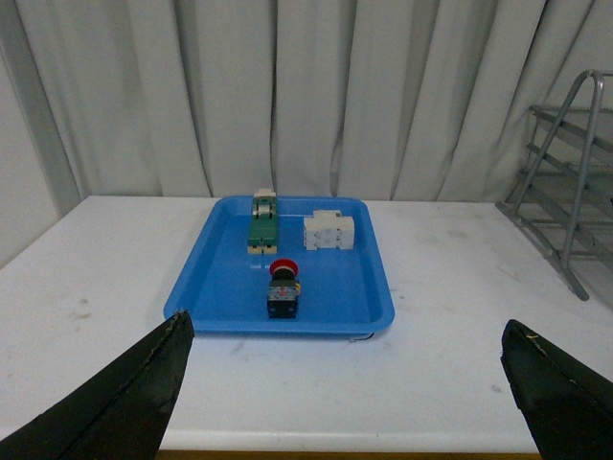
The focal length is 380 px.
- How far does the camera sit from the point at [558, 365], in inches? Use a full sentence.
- The depth of the point at [558, 365] is 3.1 in.
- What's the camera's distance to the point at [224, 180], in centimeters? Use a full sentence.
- The z-distance from the camera to the point at [224, 180] is 70.0 cm.
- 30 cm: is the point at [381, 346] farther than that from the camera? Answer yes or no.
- Yes
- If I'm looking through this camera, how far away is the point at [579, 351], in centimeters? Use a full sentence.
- Looking through the camera, the point at [579, 351] is about 43.1 cm away.
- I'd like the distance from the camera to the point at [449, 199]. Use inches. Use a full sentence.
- The point at [449, 199] lies at roughly 28.9 in from the camera.
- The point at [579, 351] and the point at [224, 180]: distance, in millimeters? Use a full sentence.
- The distance of the point at [579, 351] from the point at [224, 180] is about 582 mm.
